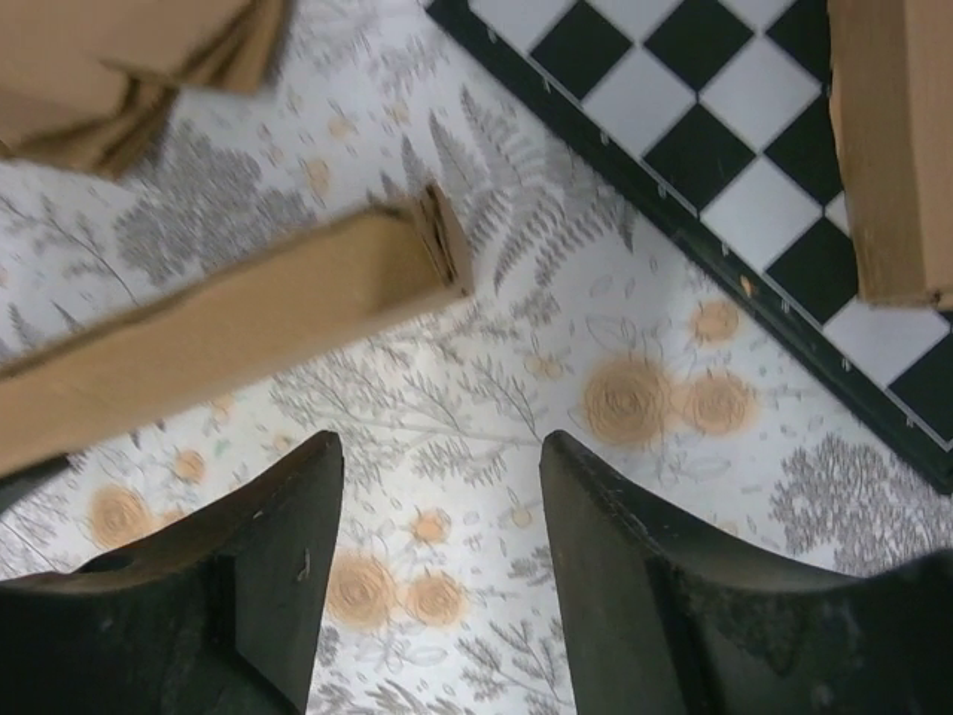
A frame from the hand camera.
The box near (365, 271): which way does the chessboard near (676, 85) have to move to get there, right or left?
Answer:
left
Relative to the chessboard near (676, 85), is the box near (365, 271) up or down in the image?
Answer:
down
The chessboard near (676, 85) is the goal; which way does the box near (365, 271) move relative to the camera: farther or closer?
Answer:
farther
